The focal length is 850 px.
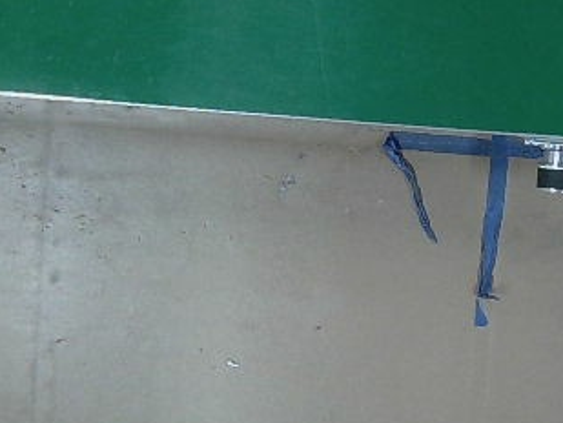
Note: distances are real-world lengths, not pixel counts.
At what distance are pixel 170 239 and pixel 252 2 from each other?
0.151m

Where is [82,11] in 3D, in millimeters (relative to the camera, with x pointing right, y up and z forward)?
(-92, 94, 408)

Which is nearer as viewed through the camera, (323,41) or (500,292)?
(323,41)

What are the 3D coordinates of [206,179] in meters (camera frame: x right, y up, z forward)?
(-0.041, 0.018, 0.482)

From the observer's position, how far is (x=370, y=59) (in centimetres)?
39.5

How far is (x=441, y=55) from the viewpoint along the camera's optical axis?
0.392 meters

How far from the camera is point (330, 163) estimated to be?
18.63 inches

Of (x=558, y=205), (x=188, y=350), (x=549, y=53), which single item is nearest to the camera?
(x=549, y=53)

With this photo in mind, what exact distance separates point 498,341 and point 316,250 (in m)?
0.116

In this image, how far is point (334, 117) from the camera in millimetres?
399

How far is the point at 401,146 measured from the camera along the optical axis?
18.42 inches

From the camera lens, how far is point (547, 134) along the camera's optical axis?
1.275ft

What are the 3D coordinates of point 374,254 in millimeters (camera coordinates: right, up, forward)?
(52, -24, 475)

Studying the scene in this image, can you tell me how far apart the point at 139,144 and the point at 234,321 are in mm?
112

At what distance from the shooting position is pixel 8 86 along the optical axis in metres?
0.412

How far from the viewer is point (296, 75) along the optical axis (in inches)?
15.73

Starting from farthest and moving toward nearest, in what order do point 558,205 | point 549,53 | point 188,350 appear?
1. point 188,350
2. point 558,205
3. point 549,53

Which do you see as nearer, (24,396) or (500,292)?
(500,292)

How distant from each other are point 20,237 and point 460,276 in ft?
0.812

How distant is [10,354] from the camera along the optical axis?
1.649 feet

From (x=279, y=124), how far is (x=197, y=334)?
12.7 centimetres

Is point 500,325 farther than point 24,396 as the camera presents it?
No
